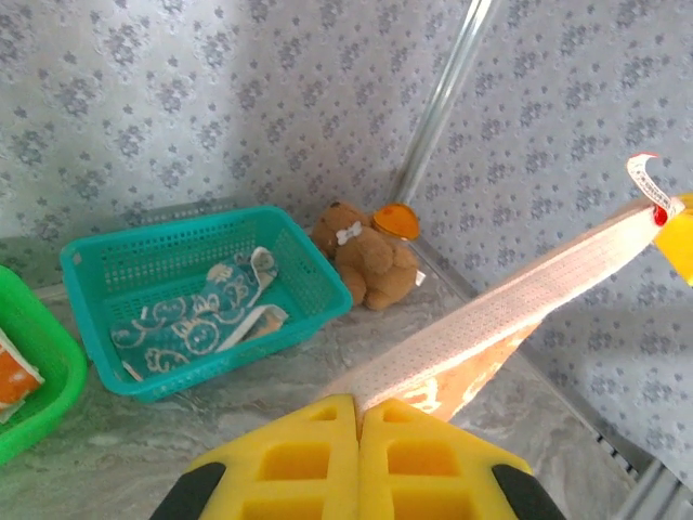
Question: I need to know: is the brown teddy bear at column 369, row 259 over 2000 millimeters from the camera?
A) No
B) Yes
Answer: A

Question: Depth of the teal towel at column 185, row 325 from the viewer?
A) 601 millimeters
B) 359 millimeters
Answer: A

Question: Does the teal basket at column 313, row 283 appear closer to the camera than the green basket at column 49, row 385 in this picture?
A) Yes
B) No
Answer: B

Question: How far from the brown teddy bear at column 369, row 259 is the teal towel at column 185, row 325?
A) 151 millimeters
B) 316 millimeters
Answer: B

Question: Find the difference in distance from the camera, point column 168, row 399 versus point column 122, row 24.
A) 85 millimeters
B) 183 millimeters
C) 39 millimeters
Answer: A

Question: Who's closer to the camera, point column 639, row 34 or the orange-and-white cloth at column 14, row 375?
A) point column 639, row 34
B) the orange-and-white cloth at column 14, row 375
Answer: B

Question: From the camera, how far is point column 599, row 101?
A) 382 millimeters
B) 675 millimeters
C) 216 millimeters
D) 1192 millimeters
Answer: B

Question: Compared with point column 73, row 391, is point column 135, row 215 closer to the camera?
A) Yes
B) No
Answer: B

